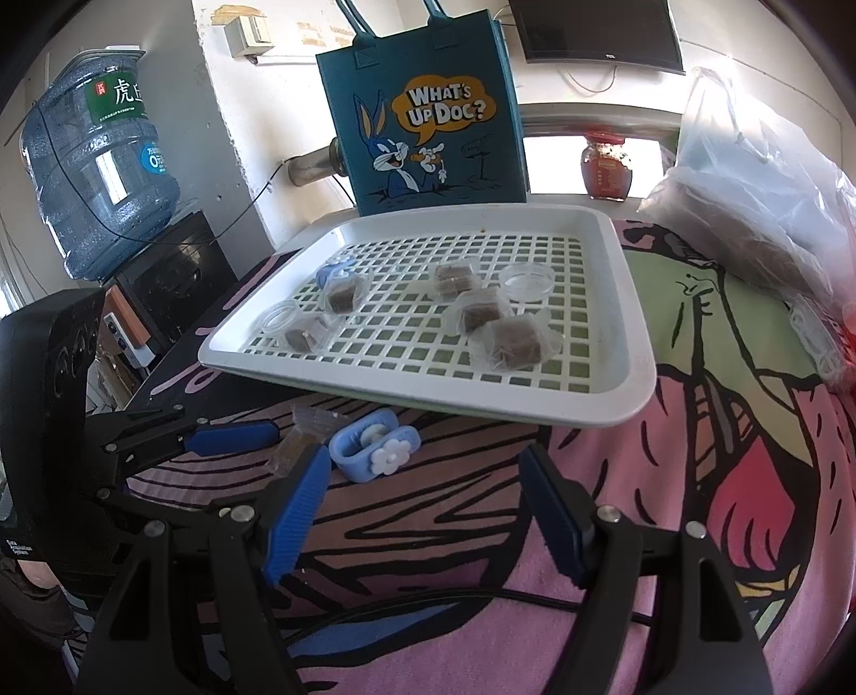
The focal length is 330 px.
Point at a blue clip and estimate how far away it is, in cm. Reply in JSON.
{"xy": [358, 459], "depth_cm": 14.3}
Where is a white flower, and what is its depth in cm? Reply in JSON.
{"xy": [394, 454], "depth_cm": 14.9}
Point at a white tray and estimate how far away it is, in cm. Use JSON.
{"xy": [394, 353], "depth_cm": 20.5}
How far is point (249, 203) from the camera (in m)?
0.464
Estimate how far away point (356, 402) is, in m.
0.197
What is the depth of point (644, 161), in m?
0.360
